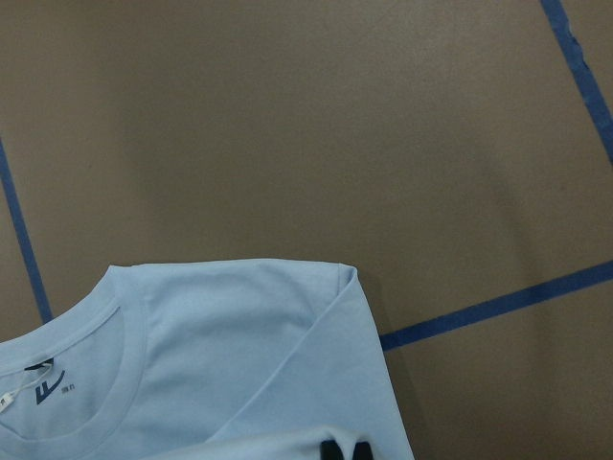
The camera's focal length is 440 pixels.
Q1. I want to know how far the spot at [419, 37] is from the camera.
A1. approx. 27.7 cm

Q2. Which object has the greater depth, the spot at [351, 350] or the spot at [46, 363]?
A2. the spot at [46, 363]

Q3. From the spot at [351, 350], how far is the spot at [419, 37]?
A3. approx. 19.8 cm

